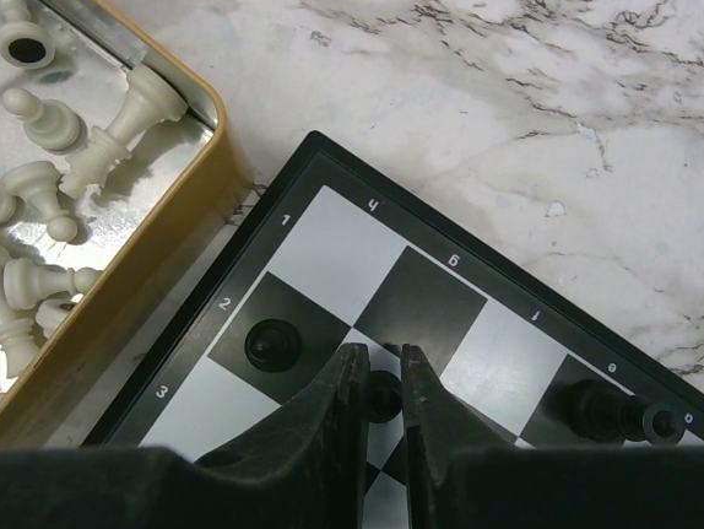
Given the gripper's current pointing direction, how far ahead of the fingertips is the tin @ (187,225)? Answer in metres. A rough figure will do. 0.03
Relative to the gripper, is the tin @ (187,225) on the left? Yes.
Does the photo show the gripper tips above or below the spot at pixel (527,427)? Above.
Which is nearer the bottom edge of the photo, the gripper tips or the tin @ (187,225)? The gripper tips.
